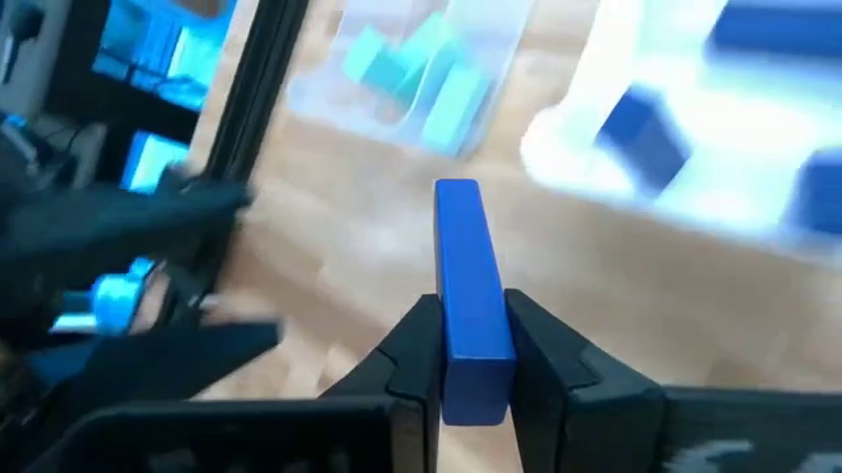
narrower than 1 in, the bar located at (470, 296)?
Yes

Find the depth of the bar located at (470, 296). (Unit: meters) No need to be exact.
The depth is 0.10 m.

